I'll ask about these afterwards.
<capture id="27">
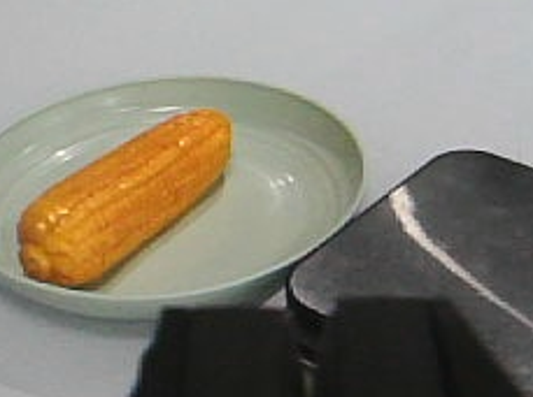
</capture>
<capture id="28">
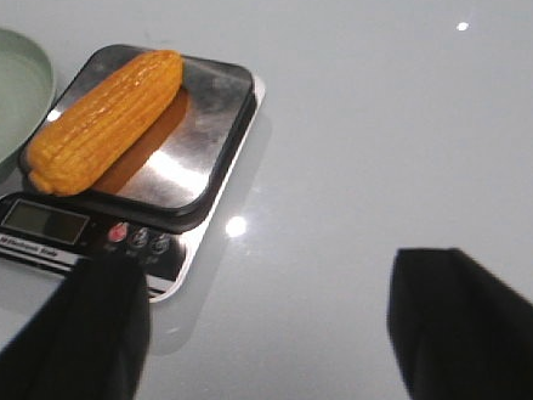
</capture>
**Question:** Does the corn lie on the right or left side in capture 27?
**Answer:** left

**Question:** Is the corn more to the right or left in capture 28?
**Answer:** left

